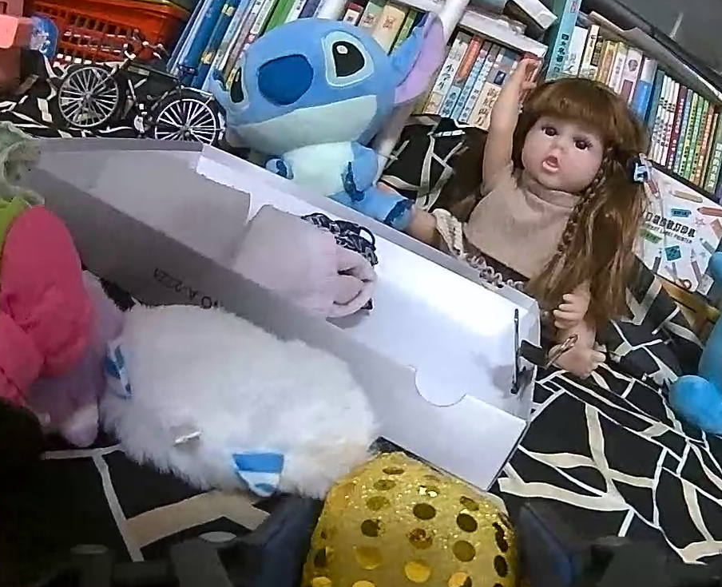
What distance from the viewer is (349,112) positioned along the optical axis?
465 millimetres

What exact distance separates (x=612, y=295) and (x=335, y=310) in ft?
0.837

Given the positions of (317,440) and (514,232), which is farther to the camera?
(514,232)

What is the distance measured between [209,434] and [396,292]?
0.875ft

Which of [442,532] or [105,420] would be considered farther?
[105,420]

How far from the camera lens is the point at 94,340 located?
0.523 ft

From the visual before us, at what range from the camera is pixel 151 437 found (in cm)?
14.9

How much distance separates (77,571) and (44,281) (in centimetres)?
6.7

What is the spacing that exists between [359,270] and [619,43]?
47.3 centimetres

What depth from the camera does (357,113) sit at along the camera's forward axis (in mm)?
469

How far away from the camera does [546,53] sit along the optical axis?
56.3 centimetres

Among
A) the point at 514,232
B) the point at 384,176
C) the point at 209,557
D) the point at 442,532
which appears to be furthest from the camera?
the point at 384,176

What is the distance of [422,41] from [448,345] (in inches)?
11.91

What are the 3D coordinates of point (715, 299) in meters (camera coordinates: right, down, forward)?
(0.362, -0.002, 0.536)

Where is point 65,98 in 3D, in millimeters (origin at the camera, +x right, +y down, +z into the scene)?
(-297, -201, 525)

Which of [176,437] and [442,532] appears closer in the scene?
[442,532]

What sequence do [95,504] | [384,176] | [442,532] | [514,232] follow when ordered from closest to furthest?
[442,532] → [95,504] → [514,232] → [384,176]

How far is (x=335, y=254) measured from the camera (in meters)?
0.282

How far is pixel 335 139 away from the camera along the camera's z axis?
1.569 feet

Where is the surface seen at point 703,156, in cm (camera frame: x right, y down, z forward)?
(37.3, -16.4, 57.2)

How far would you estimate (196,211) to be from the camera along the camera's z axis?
261mm

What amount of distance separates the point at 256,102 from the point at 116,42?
23.2 centimetres

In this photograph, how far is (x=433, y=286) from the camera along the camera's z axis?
43.2 cm
